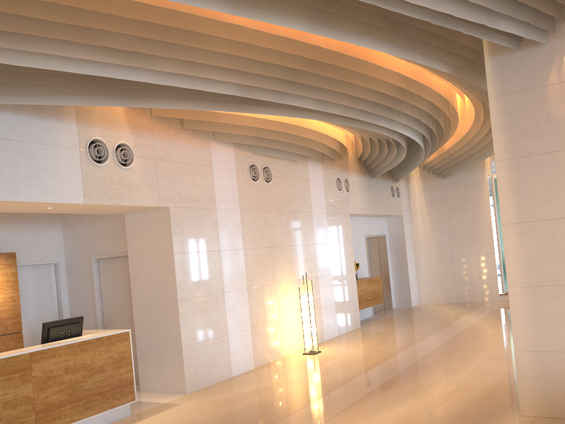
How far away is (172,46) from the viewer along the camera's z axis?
5.20 metres

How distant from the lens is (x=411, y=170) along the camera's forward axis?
13287mm

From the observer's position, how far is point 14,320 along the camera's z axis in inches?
314

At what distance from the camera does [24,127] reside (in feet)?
19.9

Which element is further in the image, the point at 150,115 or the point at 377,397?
the point at 150,115

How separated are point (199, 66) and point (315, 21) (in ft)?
4.85

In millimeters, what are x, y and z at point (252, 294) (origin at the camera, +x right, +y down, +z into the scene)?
(-494, 1363, 9112)

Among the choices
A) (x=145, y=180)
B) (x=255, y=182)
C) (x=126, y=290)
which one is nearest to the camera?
(x=145, y=180)

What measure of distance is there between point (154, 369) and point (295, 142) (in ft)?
15.0

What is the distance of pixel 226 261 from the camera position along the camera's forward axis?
28.4 feet

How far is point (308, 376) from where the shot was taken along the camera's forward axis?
26.0 ft

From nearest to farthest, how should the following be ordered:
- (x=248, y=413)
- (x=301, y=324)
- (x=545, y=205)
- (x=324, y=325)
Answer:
(x=545, y=205), (x=248, y=413), (x=301, y=324), (x=324, y=325)

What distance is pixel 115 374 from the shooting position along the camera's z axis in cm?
661

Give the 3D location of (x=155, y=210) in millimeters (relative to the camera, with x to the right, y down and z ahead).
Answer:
(-1780, -22, 7888)

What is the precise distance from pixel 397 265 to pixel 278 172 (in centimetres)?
669

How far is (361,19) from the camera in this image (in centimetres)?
470

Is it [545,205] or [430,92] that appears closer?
[545,205]

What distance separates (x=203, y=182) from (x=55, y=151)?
8.17ft

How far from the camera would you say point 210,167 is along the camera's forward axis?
8.61 m

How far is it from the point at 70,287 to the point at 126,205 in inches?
113

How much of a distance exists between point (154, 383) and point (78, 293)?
7.22 feet

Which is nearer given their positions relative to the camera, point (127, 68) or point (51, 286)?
point (127, 68)

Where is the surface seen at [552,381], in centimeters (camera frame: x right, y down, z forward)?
(256, 160, 506)
